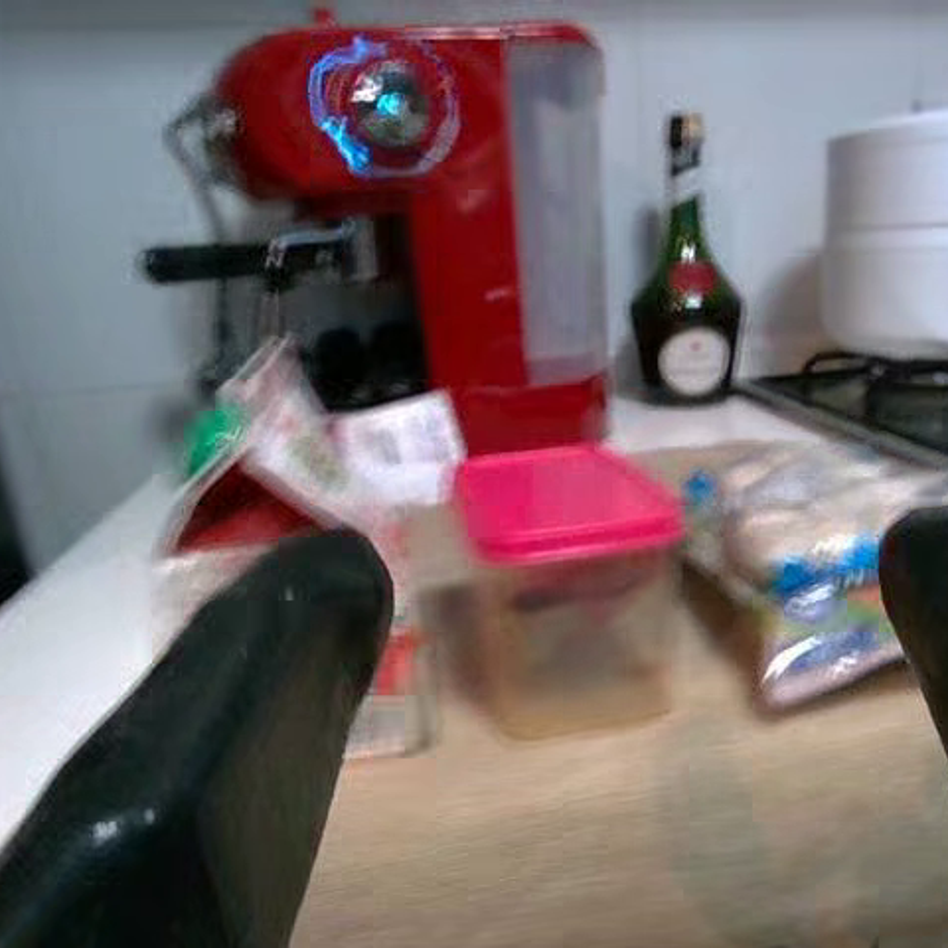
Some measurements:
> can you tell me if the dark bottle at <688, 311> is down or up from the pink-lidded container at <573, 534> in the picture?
up
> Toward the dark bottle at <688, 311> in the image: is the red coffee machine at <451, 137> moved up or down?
down
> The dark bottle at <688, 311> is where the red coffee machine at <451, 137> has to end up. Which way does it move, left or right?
right
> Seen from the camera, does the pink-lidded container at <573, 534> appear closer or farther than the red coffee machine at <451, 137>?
closer
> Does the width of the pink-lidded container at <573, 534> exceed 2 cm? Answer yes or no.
yes
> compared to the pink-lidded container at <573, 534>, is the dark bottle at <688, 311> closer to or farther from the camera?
farther
